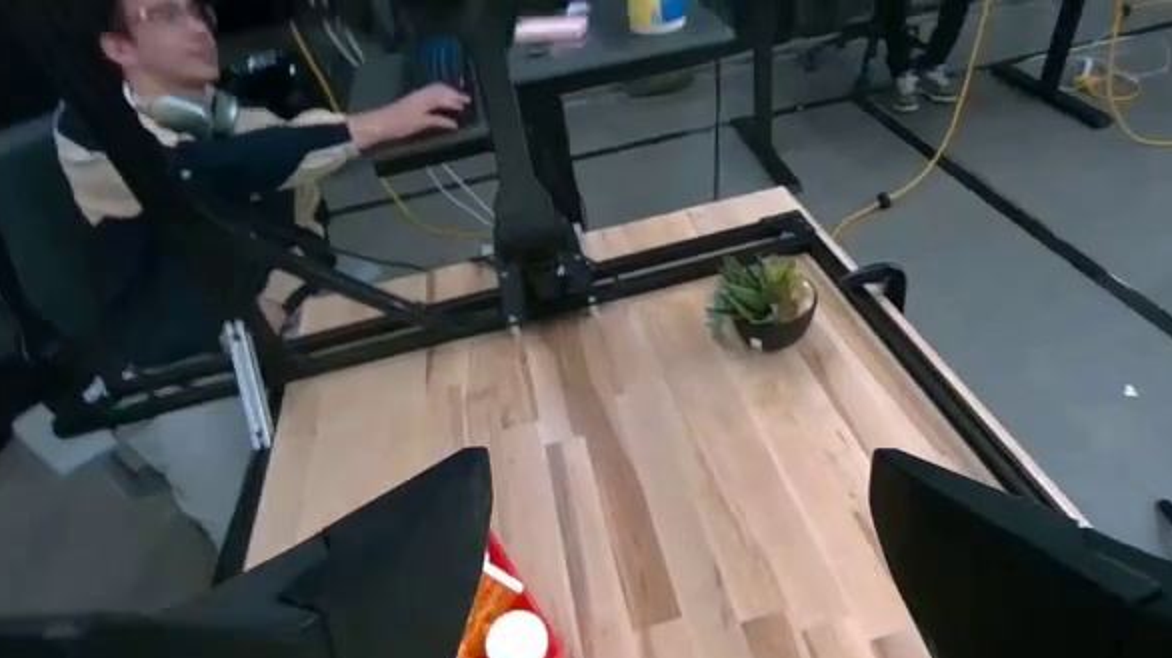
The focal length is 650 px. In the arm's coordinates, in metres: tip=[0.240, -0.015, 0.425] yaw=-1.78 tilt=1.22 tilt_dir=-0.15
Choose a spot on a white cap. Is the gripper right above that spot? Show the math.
White cap: pixel (519, 631)
Where the gripper would land: below the picture
Offset right in the picture ~ -0.152 m
Offset up in the picture ~ 0.161 m
Picture right, in the arm's axes = (cos(yaw), sin(yaw)) = (cos(-1.78), sin(-1.78)) = (-0.208, -0.978)
Picture up, in the arm's axes = (-sin(yaw), cos(yaw)) = (0.978, -0.208)
Move = offset right * picture right + offset up * picture up = -0.152 * (-0.208, -0.978) + 0.161 * (0.978, -0.208) = (0.189, 0.115) m
Goal = tip + move = (0.240, -0.015) + (0.189, 0.115) = (0.429, 0.100) m
Length of the move = sqrt(0.189**2 + 0.115**2) = 0.221 m
Lined up (within 0.02 m)? 0.221 >= 0.02, so no
